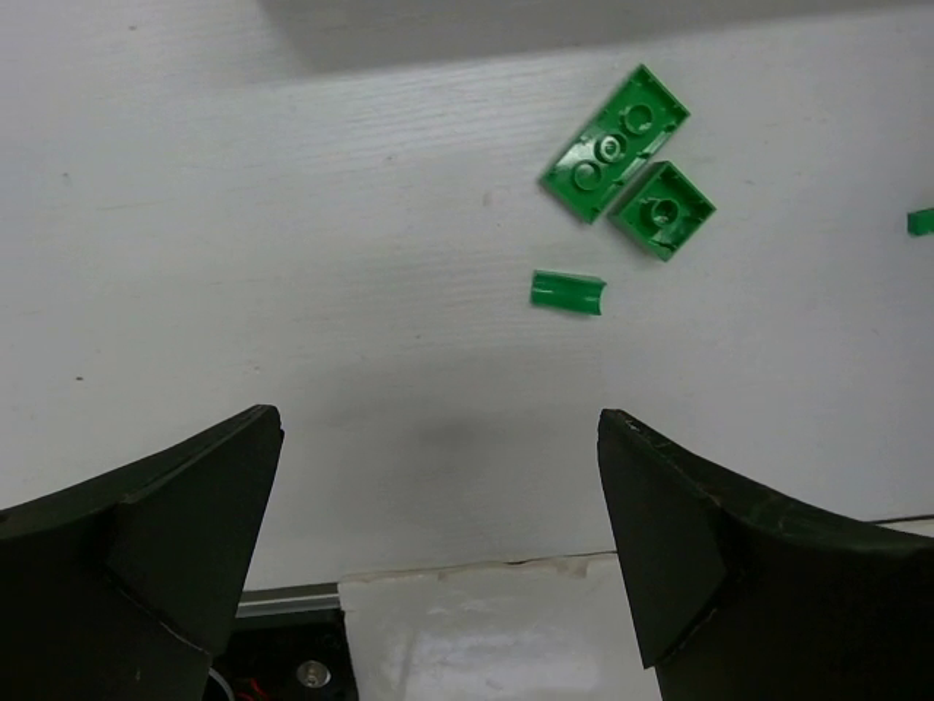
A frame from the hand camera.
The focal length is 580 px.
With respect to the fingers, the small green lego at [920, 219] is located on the right.
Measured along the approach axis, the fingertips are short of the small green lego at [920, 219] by 14.4 centimeters.
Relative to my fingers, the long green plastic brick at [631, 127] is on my right.
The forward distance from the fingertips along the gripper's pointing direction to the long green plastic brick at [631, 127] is 16.0 centimeters.
